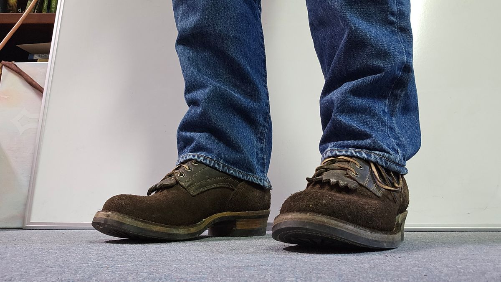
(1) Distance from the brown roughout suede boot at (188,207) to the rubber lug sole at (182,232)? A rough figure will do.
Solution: I get 4 cm.
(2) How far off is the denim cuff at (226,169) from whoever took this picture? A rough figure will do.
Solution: About 88 cm.
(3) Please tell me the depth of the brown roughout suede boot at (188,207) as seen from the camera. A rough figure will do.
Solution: 81 cm, roughly.
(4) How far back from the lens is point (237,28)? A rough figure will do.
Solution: Roughly 92 cm from the viewpoint.
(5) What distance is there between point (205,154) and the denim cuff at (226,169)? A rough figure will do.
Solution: approx 4 cm
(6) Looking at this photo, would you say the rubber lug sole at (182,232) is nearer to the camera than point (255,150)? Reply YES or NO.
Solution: YES.
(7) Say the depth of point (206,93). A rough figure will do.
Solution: 88 cm.
